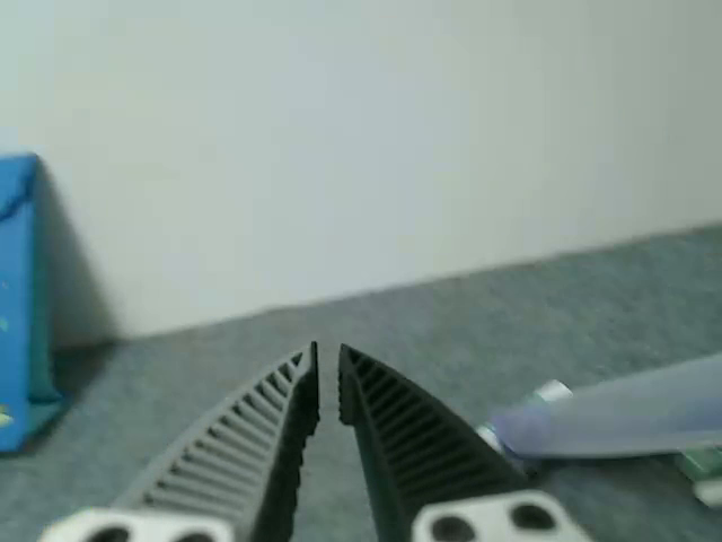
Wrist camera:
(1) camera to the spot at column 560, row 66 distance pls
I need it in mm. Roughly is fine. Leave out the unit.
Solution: 462
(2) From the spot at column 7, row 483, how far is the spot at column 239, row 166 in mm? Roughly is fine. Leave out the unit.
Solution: 330
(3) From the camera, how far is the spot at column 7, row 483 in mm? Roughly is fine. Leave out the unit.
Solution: 407
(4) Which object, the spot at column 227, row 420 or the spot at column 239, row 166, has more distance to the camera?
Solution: spot at column 239, row 166
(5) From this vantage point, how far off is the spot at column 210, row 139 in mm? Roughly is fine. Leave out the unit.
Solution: 479
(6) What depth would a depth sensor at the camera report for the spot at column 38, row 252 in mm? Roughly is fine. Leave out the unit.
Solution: 461
